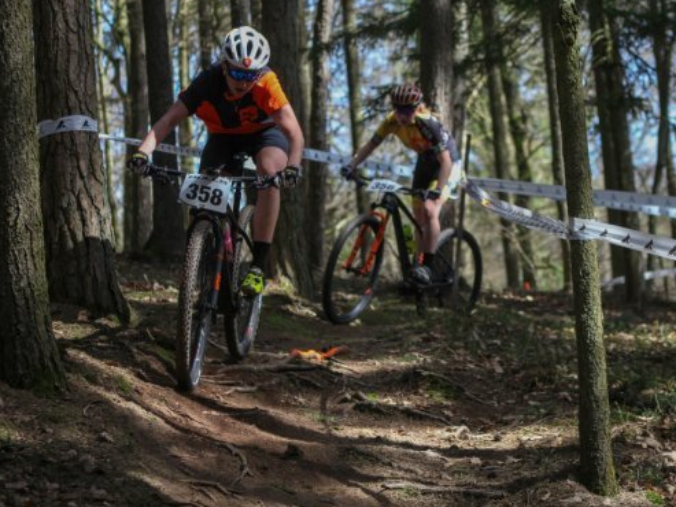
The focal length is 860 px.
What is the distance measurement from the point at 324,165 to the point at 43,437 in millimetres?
10969

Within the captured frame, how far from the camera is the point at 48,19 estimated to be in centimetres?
599

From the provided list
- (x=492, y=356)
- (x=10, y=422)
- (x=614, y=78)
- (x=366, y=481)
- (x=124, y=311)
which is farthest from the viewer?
(x=614, y=78)

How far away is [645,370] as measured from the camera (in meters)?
7.38

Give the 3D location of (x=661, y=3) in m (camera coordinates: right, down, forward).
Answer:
(5.57, -4.31, 14.69)

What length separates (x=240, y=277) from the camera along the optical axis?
6.65 meters

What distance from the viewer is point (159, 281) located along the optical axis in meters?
9.65

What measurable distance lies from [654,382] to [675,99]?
15.4 metres

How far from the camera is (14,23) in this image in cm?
459

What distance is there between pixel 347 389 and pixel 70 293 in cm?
219

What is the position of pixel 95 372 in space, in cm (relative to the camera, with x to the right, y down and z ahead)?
(-148, 72, 529)

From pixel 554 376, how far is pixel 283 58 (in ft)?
14.8

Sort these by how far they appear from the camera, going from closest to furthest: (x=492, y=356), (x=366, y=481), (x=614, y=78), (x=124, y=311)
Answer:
1. (x=366, y=481)
2. (x=124, y=311)
3. (x=492, y=356)
4. (x=614, y=78)

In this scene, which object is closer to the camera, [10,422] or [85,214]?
[10,422]

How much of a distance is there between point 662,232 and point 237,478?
37.8m

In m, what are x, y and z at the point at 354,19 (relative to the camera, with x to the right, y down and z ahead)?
(0.39, -5.44, 20.07)

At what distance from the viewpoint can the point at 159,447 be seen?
4787mm

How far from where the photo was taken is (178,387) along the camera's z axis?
580cm

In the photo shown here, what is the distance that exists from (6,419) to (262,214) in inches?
109

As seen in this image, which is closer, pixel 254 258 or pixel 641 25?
pixel 254 258

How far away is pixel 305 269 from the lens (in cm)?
957

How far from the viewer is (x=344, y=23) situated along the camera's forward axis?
18.9m

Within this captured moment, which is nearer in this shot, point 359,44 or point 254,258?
point 254,258
